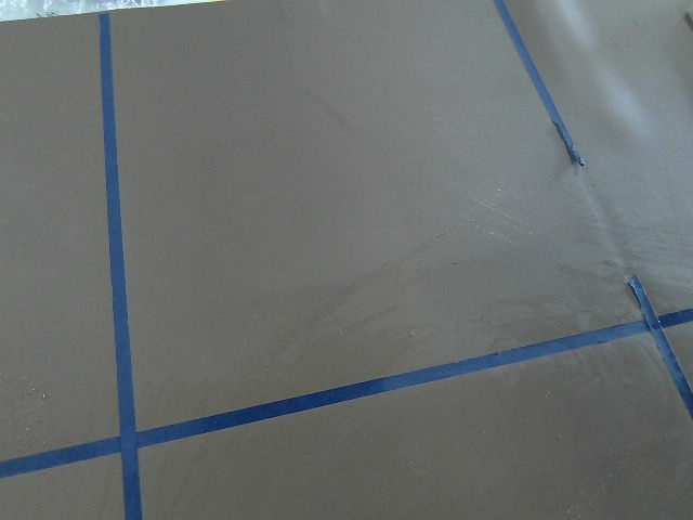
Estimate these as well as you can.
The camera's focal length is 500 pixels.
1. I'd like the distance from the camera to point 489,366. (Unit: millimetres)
Around 377 millimetres
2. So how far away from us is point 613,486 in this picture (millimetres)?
Around 350 millimetres
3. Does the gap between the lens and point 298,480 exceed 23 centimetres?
Yes
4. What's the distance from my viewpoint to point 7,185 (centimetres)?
Around 40.3 centimetres
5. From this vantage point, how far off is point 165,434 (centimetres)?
Around 34.0 centimetres
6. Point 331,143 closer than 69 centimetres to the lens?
Yes
